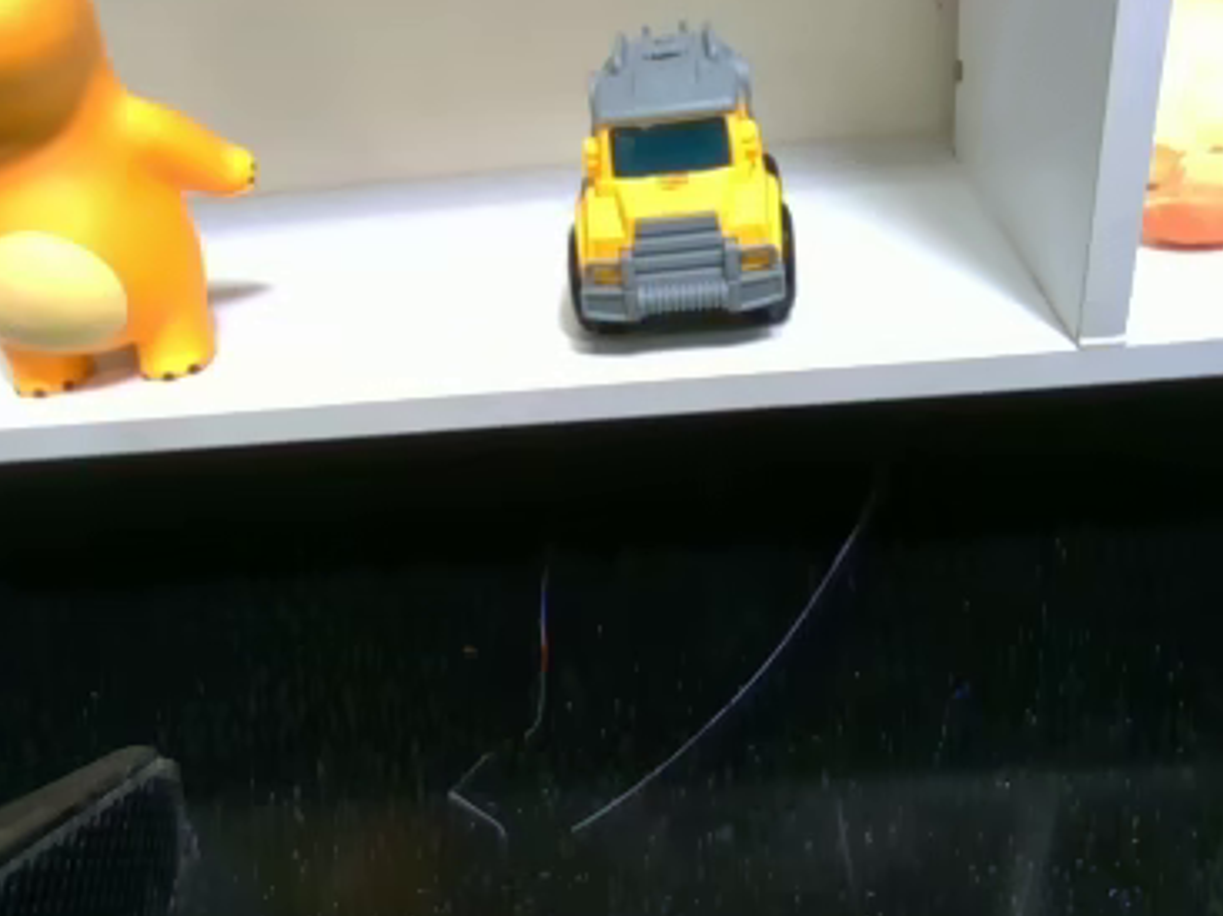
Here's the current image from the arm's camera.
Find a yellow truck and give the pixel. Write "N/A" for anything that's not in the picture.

(680, 195)

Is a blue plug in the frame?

no

